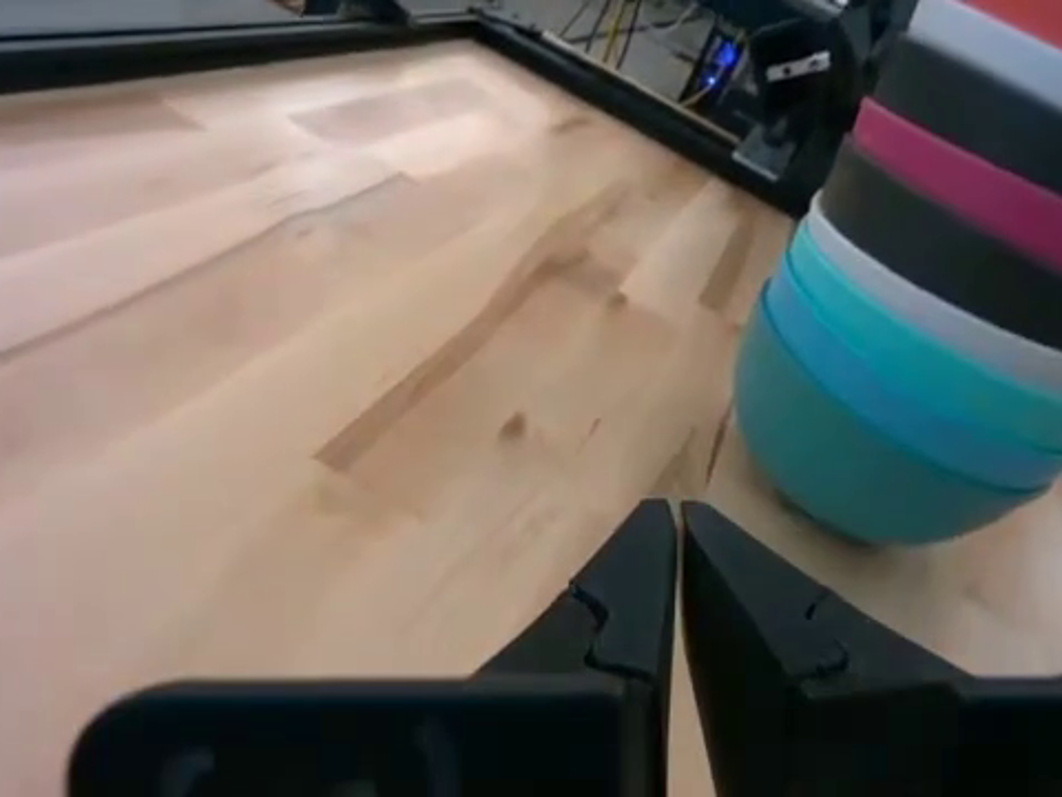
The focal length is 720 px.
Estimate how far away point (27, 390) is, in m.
0.238
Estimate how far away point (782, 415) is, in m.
0.326
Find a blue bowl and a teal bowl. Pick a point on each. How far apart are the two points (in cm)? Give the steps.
Blue bowl: pixel (985, 454), depth ≈ 28.4 cm
Teal bowl: pixel (970, 390), depth ≈ 26.6 cm
Difference in the image plane ≈ 2.9 cm
Depth difference = 28.4 − 26.6 = 1.8 cm
Total distance = √(difference in the image plane² + depth difference²) = √(2.9² + 1.8²) = 3.4 cm
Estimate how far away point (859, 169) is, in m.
0.267
